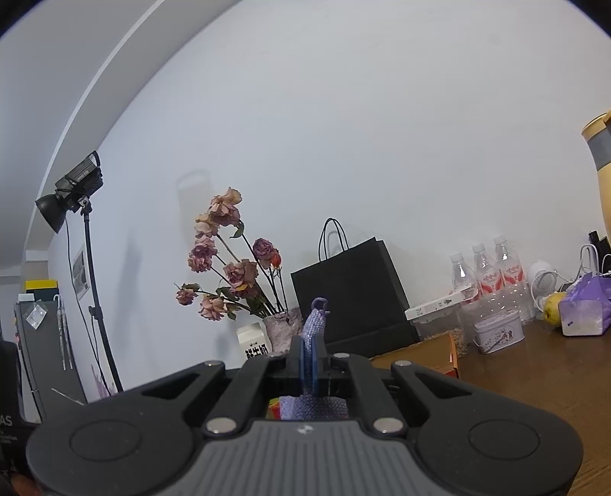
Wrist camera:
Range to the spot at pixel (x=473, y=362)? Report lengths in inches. Approximately 19.2 inches.
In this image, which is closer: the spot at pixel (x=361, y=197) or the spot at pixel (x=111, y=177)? The spot at pixel (x=361, y=197).
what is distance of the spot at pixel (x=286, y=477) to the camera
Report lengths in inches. Approximately 1.6 inches.
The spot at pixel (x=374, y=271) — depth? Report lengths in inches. Approximately 24.6 inches.
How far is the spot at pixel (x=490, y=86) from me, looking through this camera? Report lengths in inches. Approximately 21.4 inches.
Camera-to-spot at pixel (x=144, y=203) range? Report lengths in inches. Approximately 48.3 inches.
